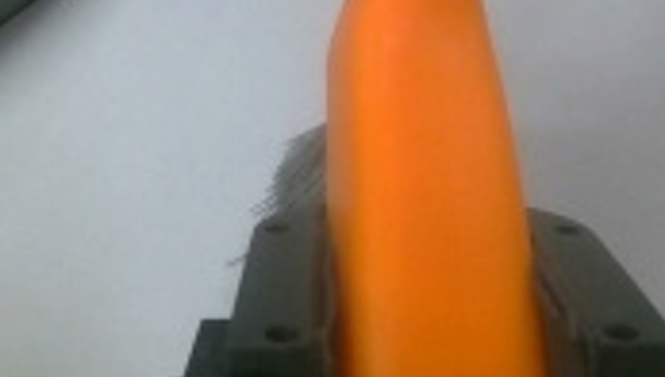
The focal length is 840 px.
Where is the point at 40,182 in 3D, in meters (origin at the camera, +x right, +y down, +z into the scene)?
(-0.073, -0.001, 0.209)

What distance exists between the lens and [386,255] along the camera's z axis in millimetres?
85

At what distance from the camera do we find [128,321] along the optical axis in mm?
174

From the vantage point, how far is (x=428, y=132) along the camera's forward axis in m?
0.087

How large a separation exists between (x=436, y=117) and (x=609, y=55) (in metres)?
0.093

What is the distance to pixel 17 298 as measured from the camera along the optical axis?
0.190 meters

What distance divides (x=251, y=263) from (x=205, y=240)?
9.0 centimetres

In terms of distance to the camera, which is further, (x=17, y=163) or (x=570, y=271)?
(x=17, y=163)

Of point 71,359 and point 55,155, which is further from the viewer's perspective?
point 55,155

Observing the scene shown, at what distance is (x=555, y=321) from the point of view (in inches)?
3.15

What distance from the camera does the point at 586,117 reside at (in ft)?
0.528

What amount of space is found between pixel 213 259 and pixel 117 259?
2.5 cm

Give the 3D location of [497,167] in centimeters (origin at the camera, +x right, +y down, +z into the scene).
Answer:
(1.8, -0.2, 8.9)

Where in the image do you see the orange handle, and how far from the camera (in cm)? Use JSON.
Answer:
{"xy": [432, 244], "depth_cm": 8.4}

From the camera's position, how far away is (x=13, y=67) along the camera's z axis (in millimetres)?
241

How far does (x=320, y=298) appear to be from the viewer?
83mm

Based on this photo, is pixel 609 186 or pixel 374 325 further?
pixel 609 186
